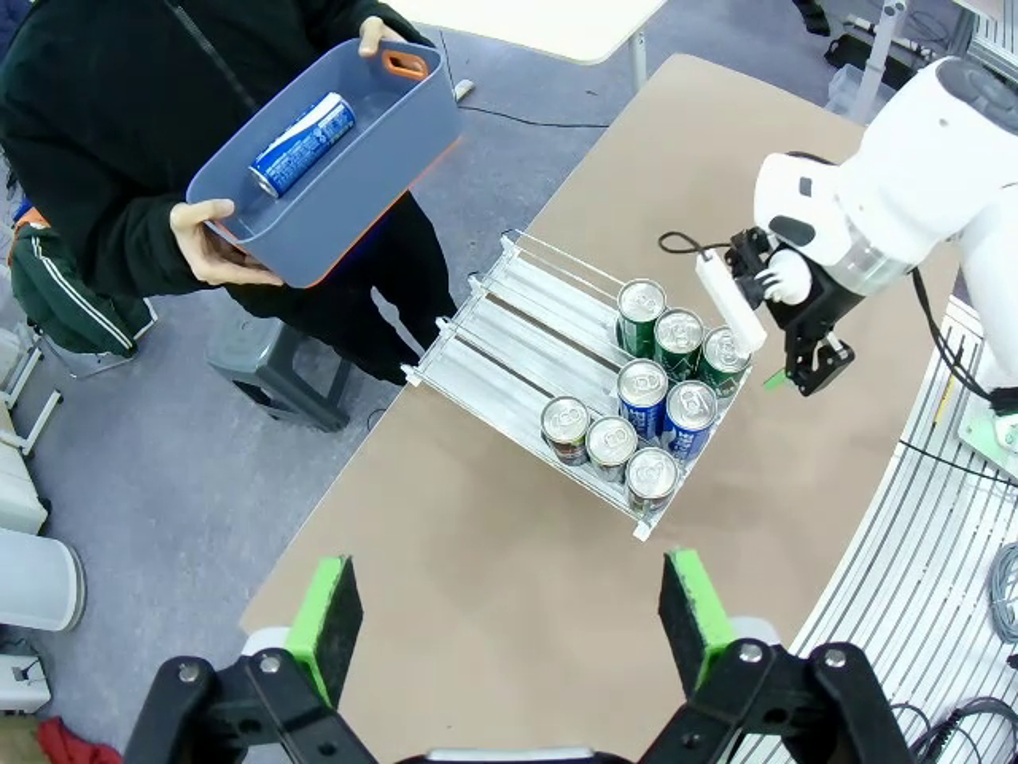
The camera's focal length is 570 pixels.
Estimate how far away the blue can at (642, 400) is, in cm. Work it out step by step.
Real span ≈ 4.4 cm
Edge pixels: (619, 400), (664, 400)
Span in the image = 664 - 619 = 45 px
Depth = focal length × real span / span in the image = 570 × 4.4 / 45 = 55.7 cm
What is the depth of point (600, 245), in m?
0.78
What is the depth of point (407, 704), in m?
0.63
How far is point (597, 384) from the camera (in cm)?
71.1
